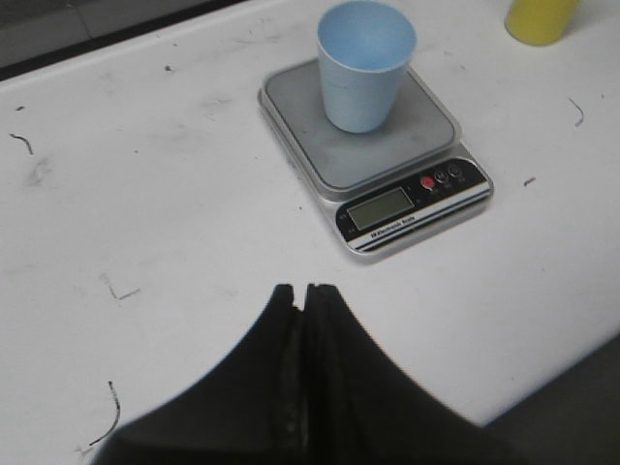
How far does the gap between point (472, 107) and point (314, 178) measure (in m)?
0.202

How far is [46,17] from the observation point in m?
0.467

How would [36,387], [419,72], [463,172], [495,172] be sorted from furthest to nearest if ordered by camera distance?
[419,72] → [495,172] → [463,172] → [36,387]

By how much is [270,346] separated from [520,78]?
0.508m

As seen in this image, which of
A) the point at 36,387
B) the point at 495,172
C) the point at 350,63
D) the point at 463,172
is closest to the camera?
the point at 36,387

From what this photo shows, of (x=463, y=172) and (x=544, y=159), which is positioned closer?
(x=463, y=172)

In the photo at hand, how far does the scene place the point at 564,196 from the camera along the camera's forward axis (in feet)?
1.426

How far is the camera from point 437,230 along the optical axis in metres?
0.411

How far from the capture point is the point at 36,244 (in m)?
0.395

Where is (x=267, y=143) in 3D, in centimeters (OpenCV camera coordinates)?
(-4.1, -6.5, 45.7)

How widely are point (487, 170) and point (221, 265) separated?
10.22 inches

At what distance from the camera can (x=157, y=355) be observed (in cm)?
35.2

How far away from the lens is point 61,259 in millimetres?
389

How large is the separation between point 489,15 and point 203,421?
1.980 ft

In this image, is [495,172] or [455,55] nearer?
[495,172]

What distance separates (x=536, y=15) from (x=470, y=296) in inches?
12.72

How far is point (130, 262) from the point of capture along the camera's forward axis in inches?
15.32

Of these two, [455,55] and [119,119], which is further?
[455,55]

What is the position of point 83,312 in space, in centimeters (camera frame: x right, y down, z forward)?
(-17.4, 7.8, 36.7)

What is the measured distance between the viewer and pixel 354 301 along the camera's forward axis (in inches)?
14.86

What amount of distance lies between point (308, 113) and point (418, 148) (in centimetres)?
10.1

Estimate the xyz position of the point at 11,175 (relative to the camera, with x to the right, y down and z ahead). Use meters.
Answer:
(-0.268, -0.031, 0.429)

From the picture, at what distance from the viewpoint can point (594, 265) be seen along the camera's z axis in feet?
1.310
